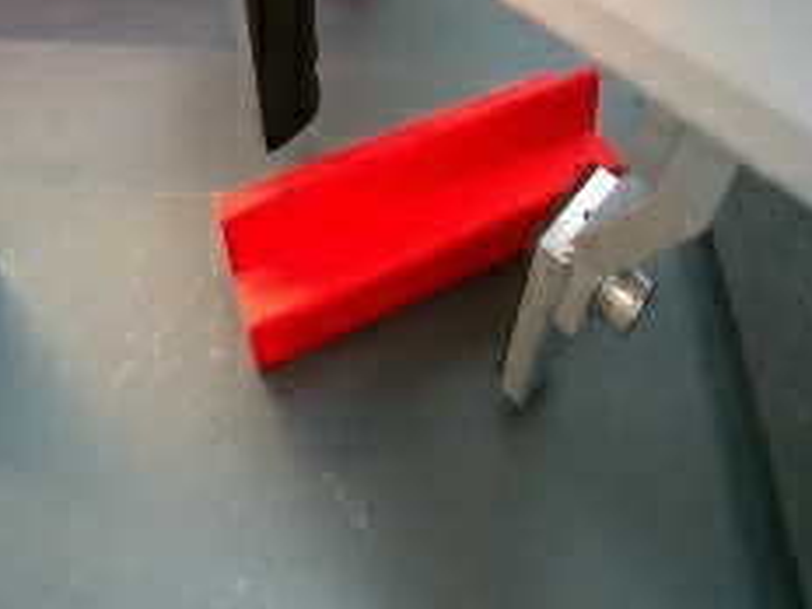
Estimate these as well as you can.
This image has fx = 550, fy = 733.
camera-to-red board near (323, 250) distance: 5.2 inches
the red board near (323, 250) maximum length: 3.9 inches
